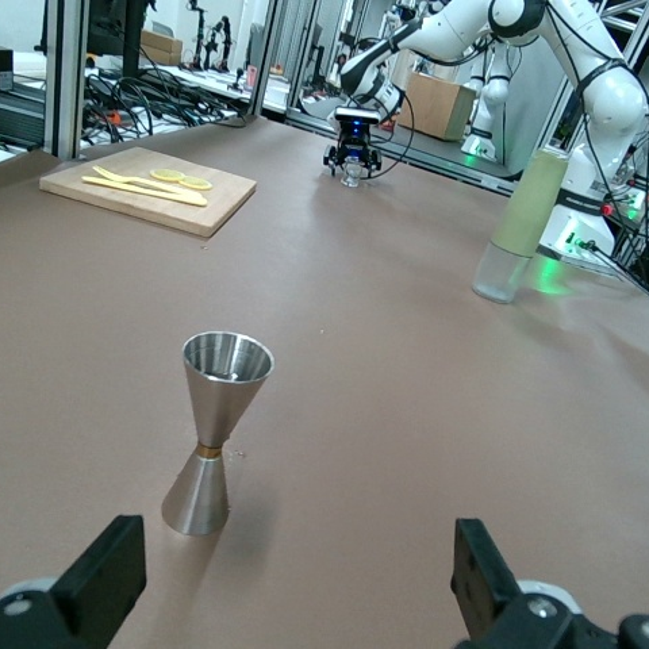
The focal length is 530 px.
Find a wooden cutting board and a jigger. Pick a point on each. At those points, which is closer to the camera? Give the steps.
Wooden cutting board: at (229, 192), depth: about 89.7 cm
Jigger: at (226, 364), depth: about 28.9 cm
Compare the depths: 28.9 < 89.7
Answer: jigger
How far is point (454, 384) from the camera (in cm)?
56.4
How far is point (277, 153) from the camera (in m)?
1.421
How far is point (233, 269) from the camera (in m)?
0.664
